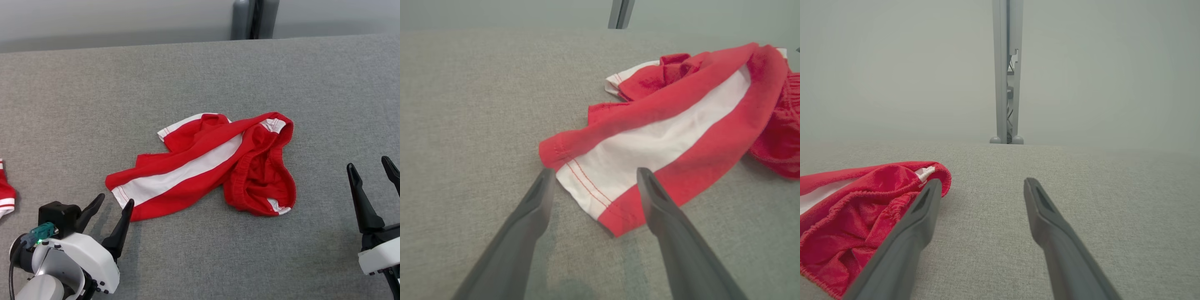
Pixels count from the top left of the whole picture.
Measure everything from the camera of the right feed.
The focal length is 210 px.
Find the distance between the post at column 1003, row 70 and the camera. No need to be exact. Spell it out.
six hundred twenty-four millimetres
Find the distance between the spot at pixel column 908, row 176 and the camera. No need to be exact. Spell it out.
two hundred five millimetres
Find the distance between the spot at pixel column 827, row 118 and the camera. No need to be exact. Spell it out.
seven hundred twenty-nine millimetres
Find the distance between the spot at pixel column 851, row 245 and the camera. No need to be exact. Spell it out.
one hundred sixty-six millimetres
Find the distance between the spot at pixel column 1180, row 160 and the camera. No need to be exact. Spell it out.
three hundred sixty-five millimetres
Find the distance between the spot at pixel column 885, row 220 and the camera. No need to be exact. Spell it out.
one hundred seventy-one millimetres
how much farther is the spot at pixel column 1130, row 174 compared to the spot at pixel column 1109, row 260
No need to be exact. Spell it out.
one hundred twenty-eight millimetres
